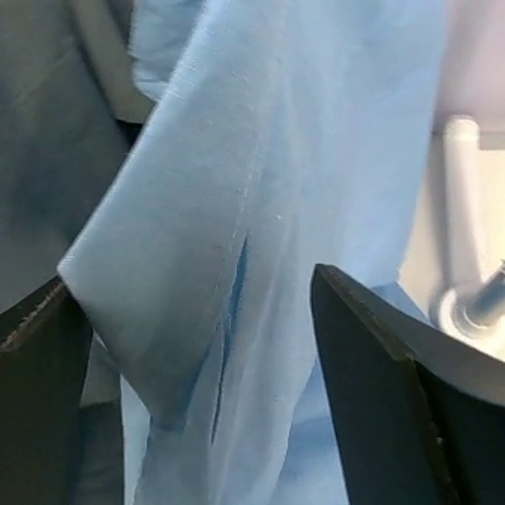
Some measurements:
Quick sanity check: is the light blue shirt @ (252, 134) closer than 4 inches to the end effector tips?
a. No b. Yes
b
